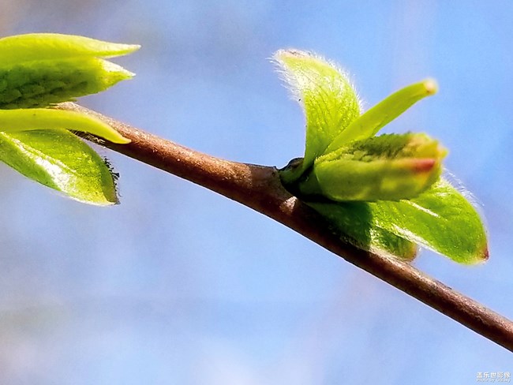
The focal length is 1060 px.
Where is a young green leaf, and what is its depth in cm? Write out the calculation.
Location: (376, 170)
Edge pixels: (297, 182), (444, 155)
Size in the image = sqrt((444 - 297)^2 + (182 - 155)^2) = 149 px
Real size ≈ 1.2 cm
Depth = focal length * real size / size in the image = 1060 * 1.2 / 149 = 8.5 cm
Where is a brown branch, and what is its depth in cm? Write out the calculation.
Location: (304, 220)
Edge pixels: (64, 103), (512, 334)
Size in the image = sqrt((512 - 64)^2 + (334 - 103)^2) = 504 px
Real size ≈ 4.4 cm
Depth = focal length * real size / size in the image = 1060 * 4.4 / 504 = 9.3 cm
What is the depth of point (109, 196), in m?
0.092
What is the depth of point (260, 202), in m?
0.094
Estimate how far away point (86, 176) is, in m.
0.093
